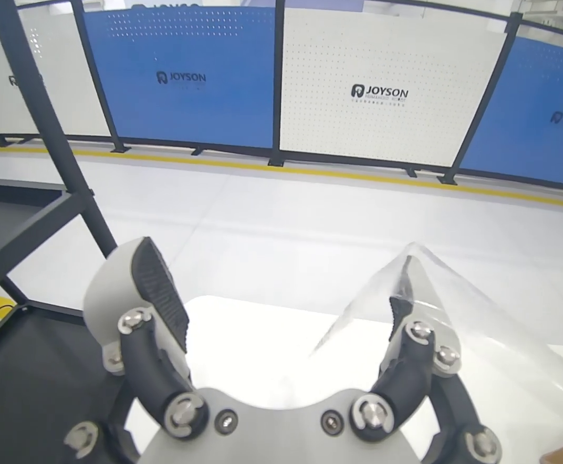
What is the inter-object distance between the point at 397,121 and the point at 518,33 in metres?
0.948

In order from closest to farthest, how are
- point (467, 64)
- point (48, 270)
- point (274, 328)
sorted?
point (274, 328) → point (48, 270) → point (467, 64)

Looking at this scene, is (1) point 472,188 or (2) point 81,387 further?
(1) point 472,188

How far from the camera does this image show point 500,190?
2133 millimetres

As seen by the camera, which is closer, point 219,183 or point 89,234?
point 89,234

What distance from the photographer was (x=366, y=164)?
7.357 feet

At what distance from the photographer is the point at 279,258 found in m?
1.346

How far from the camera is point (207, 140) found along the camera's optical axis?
2279 millimetres

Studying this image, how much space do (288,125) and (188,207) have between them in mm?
1081

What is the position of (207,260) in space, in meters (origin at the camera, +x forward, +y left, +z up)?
(1.297, 0.386, -0.149)

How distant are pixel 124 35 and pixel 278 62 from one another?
46.53 inches

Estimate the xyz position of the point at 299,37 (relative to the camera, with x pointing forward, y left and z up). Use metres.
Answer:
(1.751, -0.118, 1.344)

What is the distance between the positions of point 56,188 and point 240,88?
1965mm

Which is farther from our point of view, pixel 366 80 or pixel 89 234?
pixel 366 80

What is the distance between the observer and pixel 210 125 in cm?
219.0

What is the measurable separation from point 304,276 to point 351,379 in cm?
99.8

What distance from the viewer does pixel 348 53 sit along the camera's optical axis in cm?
176.9

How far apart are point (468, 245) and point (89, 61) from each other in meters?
3.075

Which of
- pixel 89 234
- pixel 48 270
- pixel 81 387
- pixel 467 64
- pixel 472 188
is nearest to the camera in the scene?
pixel 81 387

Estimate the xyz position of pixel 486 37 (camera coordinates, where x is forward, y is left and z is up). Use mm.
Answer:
(1586, -1359, 1308)

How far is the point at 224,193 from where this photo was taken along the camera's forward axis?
6.023 ft

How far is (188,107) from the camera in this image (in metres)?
2.119

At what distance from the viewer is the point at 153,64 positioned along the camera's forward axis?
1951 millimetres
